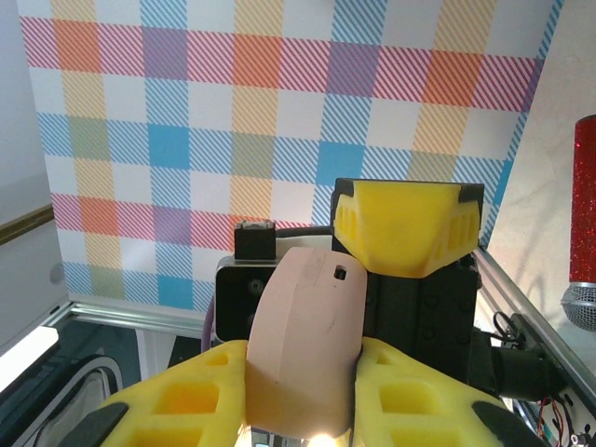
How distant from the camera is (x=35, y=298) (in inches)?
85.24

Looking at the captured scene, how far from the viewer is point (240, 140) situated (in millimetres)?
724

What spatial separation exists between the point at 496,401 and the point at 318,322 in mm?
36

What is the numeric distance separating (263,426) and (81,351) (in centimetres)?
320.6

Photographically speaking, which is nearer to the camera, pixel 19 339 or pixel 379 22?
pixel 379 22

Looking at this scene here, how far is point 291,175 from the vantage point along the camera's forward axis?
738 mm

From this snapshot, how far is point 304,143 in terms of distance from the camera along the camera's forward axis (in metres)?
0.71

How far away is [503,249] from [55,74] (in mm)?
907

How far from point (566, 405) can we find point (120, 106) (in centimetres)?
85.7

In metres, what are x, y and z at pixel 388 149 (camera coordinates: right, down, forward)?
(0.181, -0.144, 0.696)

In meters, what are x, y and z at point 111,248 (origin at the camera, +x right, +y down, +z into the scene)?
(-0.429, 0.055, 0.857)

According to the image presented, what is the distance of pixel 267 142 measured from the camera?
2.361 feet

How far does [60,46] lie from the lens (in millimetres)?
700

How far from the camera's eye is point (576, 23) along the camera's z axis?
0.50 metres

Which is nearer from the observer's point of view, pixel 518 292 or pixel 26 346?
pixel 518 292

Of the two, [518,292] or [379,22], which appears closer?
[518,292]

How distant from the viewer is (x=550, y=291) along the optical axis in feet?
1.59
